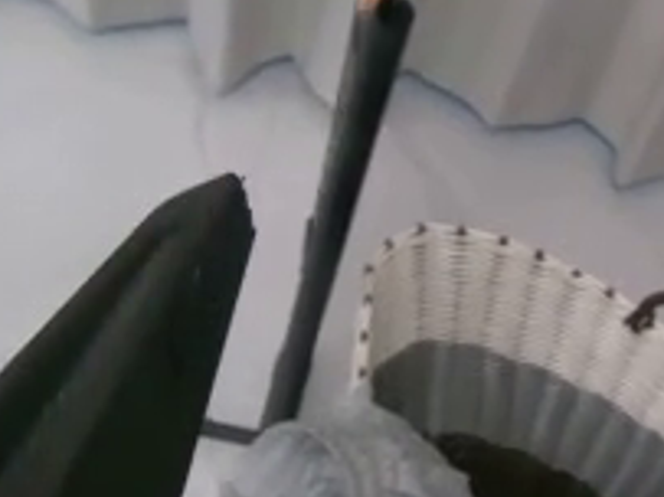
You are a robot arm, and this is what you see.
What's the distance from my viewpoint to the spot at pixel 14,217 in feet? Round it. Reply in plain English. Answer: Somewhere near 4 ft.
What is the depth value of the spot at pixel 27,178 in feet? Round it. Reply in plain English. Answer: 5 ft from the camera.
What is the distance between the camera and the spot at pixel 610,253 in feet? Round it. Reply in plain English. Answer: Close to 5 ft.
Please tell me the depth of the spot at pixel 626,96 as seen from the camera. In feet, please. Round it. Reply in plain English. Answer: I'd estimate 5 ft.
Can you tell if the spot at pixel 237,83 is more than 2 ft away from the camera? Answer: yes
